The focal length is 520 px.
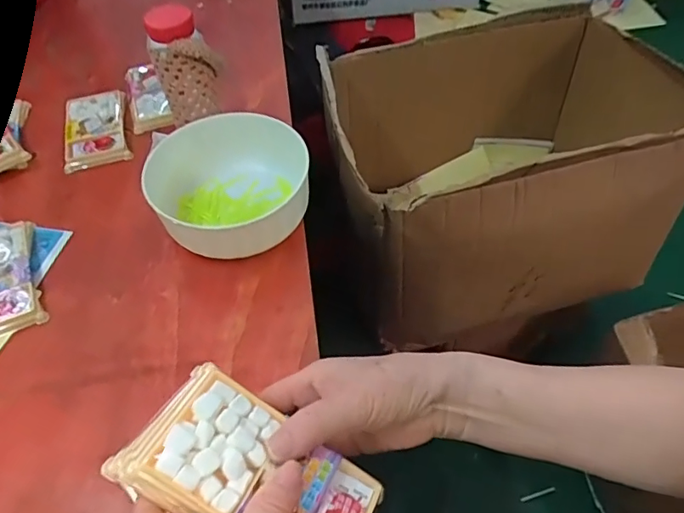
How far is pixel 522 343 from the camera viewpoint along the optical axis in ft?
4.15

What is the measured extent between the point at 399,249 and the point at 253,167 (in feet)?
0.69

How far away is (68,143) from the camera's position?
63.1 cm

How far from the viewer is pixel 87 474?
38.7 centimetres

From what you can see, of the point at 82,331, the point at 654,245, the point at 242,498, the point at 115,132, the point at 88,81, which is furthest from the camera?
the point at 654,245

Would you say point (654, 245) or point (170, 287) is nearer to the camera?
point (170, 287)

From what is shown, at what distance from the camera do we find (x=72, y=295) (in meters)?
0.51

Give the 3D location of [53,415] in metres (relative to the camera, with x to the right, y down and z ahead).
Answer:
(-0.237, 0.131, 0.424)

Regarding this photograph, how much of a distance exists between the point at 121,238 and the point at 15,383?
17.4 centimetres

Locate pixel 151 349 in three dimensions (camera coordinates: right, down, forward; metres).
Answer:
(-0.170, 0.083, 0.460)

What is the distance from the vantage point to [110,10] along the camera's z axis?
87.6cm

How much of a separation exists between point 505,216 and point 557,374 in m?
0.36

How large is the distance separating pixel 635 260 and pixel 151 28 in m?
0.78

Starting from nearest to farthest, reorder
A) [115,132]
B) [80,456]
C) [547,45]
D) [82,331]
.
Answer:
[80,456] < [82,331] < [115,132] < [547,45]

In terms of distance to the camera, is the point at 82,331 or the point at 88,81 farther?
the point at 88,81

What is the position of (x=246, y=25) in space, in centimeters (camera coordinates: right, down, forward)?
(-14.9, -36.2, 82.0)

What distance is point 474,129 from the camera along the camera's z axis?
115.0 cm

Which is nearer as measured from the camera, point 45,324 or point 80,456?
point 80,456

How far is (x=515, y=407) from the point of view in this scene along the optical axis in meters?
0.34

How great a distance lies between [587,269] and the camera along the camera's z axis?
82.4cm

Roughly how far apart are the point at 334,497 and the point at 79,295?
342 mm

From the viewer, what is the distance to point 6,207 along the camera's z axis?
58.2 centimetres

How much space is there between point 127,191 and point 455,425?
1.473ft
